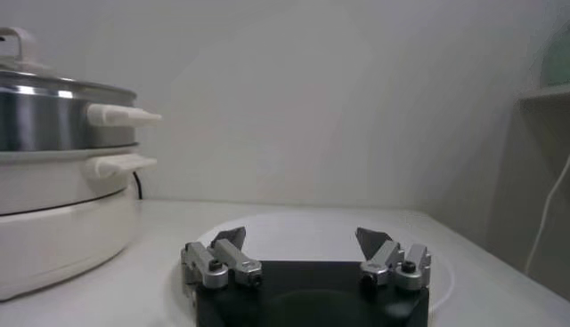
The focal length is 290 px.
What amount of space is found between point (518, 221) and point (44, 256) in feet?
3.016

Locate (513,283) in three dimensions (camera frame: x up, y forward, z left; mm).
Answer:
(-149, 361, -281)

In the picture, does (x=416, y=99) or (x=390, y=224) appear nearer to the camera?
(x=390, y=224)

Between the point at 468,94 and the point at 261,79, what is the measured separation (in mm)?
475

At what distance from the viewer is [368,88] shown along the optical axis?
66.1 centimetres

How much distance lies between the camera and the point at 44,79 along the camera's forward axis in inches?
10.97

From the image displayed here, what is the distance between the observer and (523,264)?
2.404ft

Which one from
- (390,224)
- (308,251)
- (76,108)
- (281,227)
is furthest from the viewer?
(390,224)

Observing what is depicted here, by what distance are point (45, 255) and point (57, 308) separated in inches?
2.10

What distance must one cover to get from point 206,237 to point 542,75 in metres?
0.797

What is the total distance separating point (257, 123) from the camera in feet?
2.201

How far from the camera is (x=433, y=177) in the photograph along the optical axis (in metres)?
0.697

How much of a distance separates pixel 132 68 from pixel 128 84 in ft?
0.121

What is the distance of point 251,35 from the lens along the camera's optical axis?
64.4 centimetres

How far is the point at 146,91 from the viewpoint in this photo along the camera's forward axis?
660 mm

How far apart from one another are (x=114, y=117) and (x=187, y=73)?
1.218 ft

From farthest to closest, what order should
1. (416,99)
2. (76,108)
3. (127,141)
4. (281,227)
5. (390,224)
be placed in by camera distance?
1. (416,99)
2. (390,224)
3. (281,227)
4. (127,141)
5. (76,108)

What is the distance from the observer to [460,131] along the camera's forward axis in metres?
0.680

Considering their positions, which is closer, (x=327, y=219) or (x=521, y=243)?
(x=327, y=219)

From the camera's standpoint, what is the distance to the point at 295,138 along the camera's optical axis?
0.678 metres

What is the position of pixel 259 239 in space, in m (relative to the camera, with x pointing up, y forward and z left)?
(-0.117, 0.458, 0.045)

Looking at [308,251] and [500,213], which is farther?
[500,213]

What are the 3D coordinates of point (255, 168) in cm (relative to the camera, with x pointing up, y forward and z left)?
(-0.9, 68.9, 7.8)
